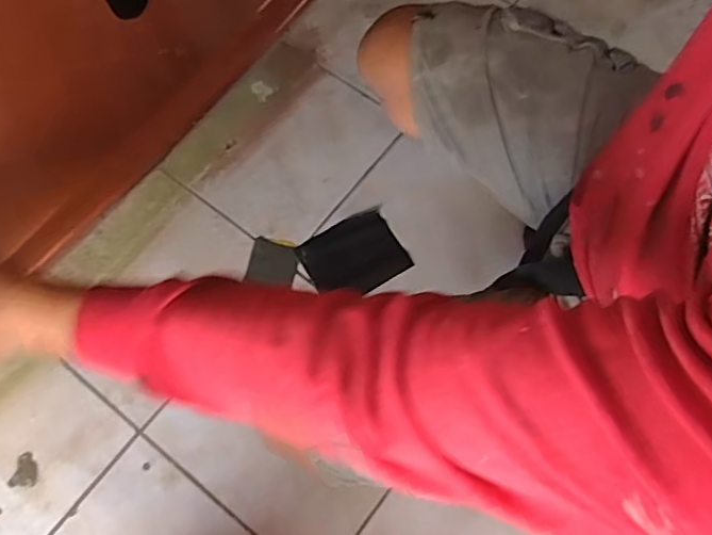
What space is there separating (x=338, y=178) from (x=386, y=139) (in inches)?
3.93

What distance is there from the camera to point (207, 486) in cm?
76.5

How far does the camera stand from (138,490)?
0.758 meters

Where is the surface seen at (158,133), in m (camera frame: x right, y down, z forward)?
(-0.173, -0.117, 0.516)

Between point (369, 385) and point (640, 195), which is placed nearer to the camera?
point (369, 385)

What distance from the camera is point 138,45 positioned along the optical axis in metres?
0.466

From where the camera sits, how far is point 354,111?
96.3 centimetres

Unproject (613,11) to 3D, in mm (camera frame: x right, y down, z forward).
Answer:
(439, -436, 1034)

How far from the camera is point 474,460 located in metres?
0.289

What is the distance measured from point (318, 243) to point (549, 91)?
39.9cm

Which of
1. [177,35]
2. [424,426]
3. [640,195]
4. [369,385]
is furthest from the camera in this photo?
[177,35]

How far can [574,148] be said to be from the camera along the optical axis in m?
0.594

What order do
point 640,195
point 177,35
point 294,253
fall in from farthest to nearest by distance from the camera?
point 294,253
point 177,35
point 640,195

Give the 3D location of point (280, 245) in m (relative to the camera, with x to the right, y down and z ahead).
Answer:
(-0.111, -0.032, 0.872)

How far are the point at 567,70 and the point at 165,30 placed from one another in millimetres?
378

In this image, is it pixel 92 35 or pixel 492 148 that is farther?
pixel 492 148

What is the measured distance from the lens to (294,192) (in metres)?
0.911

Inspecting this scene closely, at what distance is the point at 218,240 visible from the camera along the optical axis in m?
0.878

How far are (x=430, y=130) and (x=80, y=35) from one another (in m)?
0.359

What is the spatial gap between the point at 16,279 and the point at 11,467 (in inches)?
21.01

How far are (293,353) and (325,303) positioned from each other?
0.041 meters

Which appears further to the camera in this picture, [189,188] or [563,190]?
[189,188]

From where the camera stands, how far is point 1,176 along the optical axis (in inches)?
17.02
